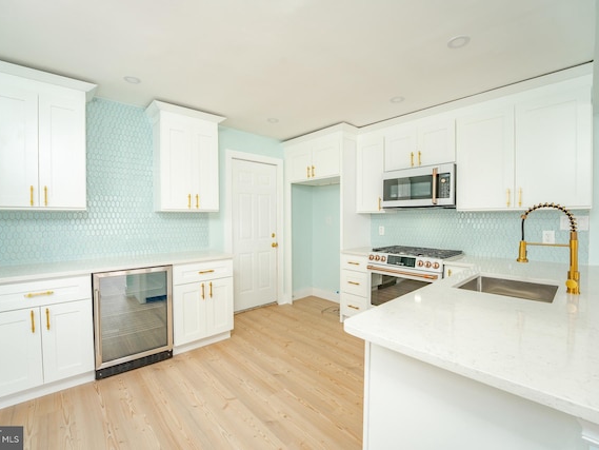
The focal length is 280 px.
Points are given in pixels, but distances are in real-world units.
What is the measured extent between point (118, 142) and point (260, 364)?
266 cm

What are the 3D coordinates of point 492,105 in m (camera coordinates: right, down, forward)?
(1.83, -1.13, 2.74)

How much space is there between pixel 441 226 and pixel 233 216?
104 inches

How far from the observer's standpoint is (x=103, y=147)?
2.75 m

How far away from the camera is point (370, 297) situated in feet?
10.9

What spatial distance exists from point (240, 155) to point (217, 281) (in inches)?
71.3

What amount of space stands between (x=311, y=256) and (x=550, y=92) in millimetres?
3469

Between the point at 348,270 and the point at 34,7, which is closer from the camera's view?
the point at 34,7

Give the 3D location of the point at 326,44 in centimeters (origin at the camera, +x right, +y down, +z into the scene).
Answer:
(19, -128, 199)

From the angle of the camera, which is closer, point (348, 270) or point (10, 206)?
point (10, 206)

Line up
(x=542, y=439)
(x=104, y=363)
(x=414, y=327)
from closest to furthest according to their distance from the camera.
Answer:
(x=542, y=439) < (x=414, y=327) < (x=104, y=363)

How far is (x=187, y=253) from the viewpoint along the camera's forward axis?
315 cm

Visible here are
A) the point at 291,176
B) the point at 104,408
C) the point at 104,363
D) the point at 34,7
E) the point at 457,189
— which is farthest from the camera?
the point at 291,176

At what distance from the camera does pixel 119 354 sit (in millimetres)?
2352

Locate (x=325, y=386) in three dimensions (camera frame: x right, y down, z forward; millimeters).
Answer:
(205, 1295, 2250)

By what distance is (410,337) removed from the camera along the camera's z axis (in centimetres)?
95

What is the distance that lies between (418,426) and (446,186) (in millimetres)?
2470

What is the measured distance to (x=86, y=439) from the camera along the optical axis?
1.64 meters

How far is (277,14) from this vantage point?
1683mm

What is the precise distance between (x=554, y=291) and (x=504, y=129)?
5.39ft

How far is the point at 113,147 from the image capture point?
2804mm

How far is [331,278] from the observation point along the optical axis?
456 cm

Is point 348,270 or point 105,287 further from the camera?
point 348,270
